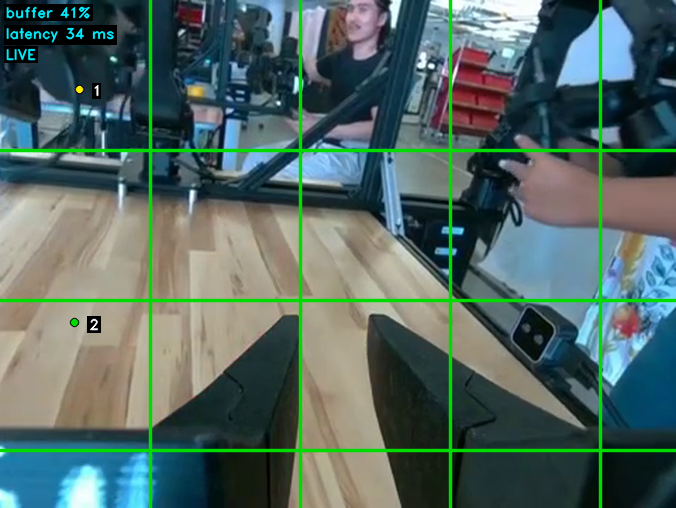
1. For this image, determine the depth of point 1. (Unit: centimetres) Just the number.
34.9
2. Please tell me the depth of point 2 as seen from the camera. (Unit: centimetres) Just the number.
37.4
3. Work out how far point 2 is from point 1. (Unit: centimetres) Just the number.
19.4
